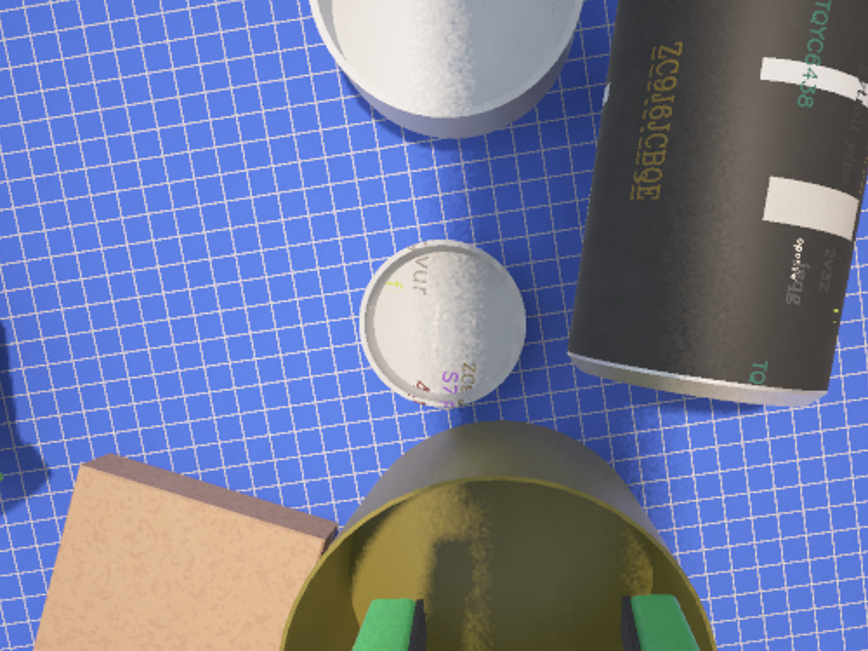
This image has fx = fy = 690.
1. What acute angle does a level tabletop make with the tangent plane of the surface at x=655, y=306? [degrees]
approximately 34°
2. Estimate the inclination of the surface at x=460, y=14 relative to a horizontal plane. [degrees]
approximately 0°
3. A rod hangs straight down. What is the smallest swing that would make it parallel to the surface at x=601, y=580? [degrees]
approximately 90°
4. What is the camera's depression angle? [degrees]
approximately 84°
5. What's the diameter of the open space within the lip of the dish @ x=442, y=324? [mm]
approximately 52 millimeters
